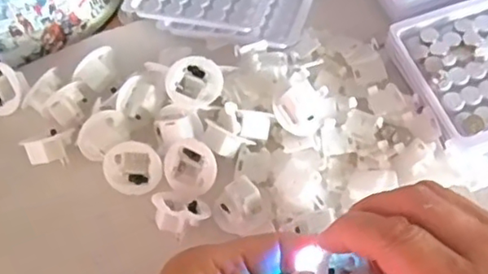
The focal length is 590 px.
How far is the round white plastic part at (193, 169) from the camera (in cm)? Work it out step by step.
Edges: (190, 139), (190, 199)
Physical size ~ 3.5 cm
Apparent size = 199 - 139 = 60 px
Distance = focal length * physical size / apparent size = 590 * 3.5 / 60 = 34.4 cm
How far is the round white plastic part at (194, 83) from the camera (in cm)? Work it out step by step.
Edges: (164, 82), (224, 82)
Physical size ~ 3.5 cm
Apparent size = 224 - 164 = 60 px
Distance = focal length * physical size / apparent size = 590 * 3.5 / 60 = 34.4 cm
